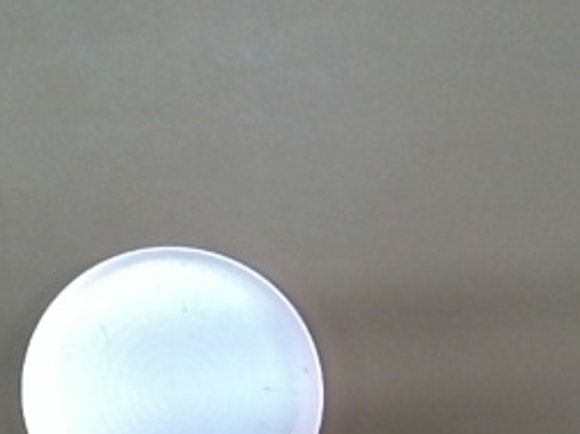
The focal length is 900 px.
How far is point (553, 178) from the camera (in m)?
0.55
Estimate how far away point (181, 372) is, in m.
0.56
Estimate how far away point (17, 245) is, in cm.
55.3
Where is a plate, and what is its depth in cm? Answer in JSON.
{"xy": [172, 377], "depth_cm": 56.3}
